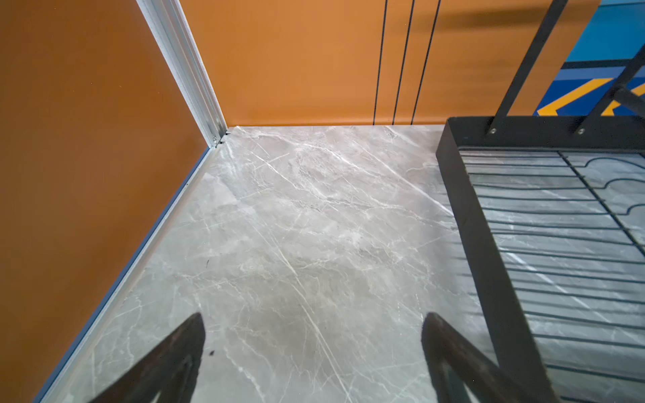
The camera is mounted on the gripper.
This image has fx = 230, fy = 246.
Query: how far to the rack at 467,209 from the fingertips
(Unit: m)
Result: 0.199 meters.
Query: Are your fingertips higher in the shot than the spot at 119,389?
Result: Yes.
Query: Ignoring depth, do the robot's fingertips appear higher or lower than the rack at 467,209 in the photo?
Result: Lower.
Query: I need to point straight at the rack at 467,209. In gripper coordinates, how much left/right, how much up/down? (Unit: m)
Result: 0.149 meters to the right, 0.021 meters down.
